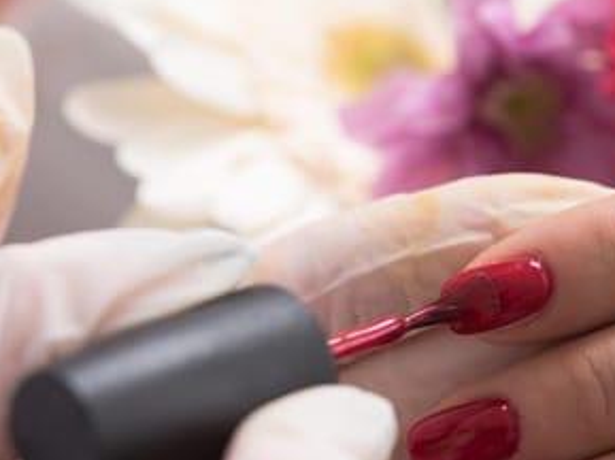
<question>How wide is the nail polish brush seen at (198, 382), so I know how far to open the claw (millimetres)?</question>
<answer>Approx. 16 mm.</answer>
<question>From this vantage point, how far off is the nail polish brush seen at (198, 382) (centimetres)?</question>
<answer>Approx. 26.9 cm.</answer>
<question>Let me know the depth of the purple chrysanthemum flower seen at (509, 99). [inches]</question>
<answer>Approx. 16.4 in.</answer>
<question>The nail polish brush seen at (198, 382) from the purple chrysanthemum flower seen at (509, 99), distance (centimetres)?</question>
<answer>Approx. 15.9 cm.</answer>
